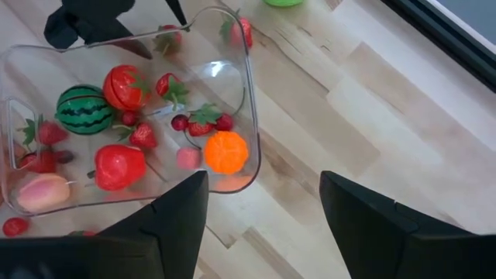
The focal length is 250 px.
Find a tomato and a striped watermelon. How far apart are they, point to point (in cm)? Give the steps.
Tomato: at (124, 84), depth ≈ 29.0 cm
Striped watermelon: at (81, 108), depth ≈ 28.8 cm
Gap in the image plane ≈ 5.6 cm
Depth gap = 29.0 − 28.8 = 0.2 cm
Total distance = √(gap in the image plane² + depth gap²) = √(5.6² + 0.2²) = 5.6 cm
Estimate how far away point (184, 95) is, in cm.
33.5
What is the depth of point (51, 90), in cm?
36.0
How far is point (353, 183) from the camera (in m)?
0.093
